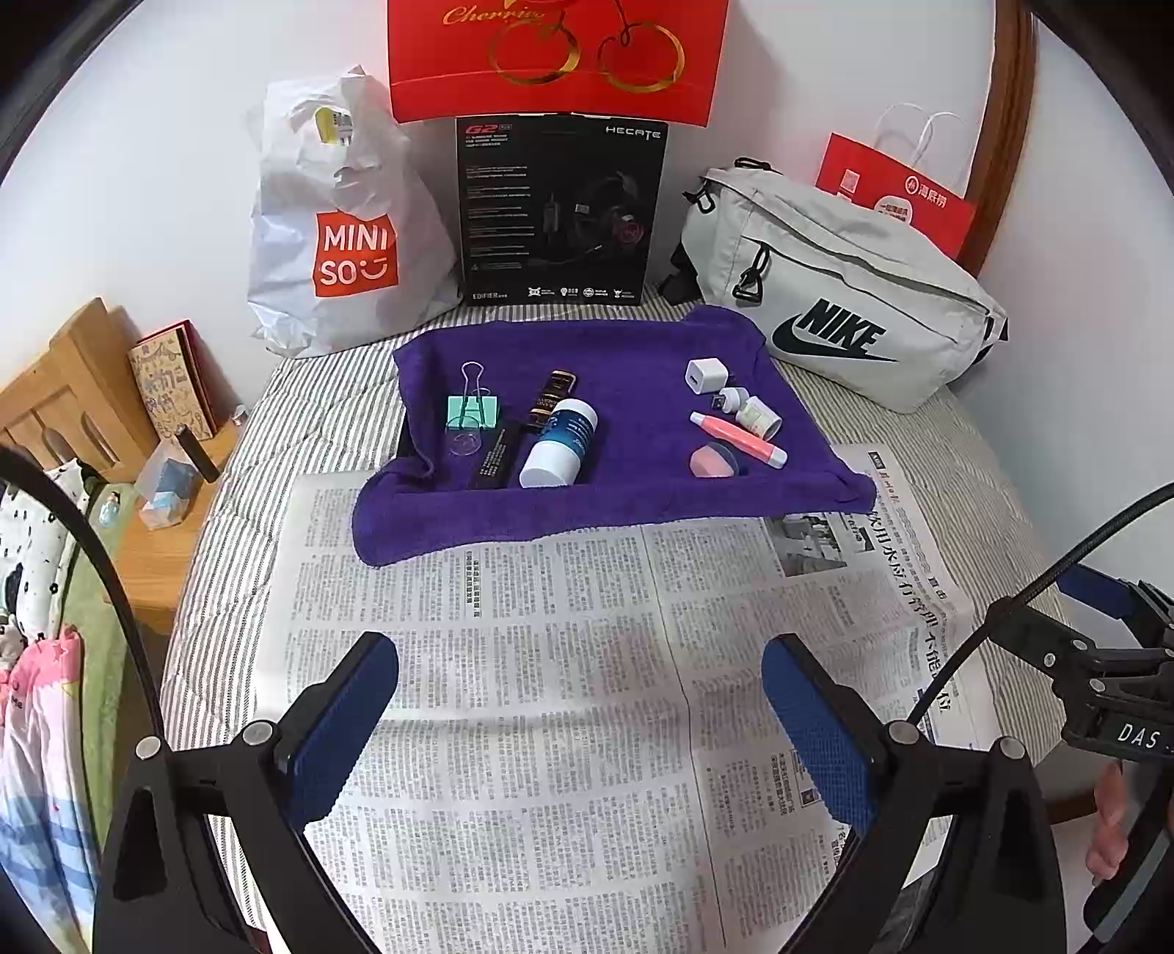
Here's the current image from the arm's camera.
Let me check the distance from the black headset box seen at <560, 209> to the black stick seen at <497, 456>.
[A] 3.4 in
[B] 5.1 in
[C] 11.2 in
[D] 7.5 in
[C]
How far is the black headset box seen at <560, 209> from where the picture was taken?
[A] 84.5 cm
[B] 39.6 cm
[B]
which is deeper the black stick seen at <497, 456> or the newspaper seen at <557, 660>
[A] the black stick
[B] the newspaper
[A]
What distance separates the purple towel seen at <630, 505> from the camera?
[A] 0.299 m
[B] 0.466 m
[A]
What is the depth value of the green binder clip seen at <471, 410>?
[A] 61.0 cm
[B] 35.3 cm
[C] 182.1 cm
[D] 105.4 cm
[B]
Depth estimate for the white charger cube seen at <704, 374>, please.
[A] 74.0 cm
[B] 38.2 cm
[B]
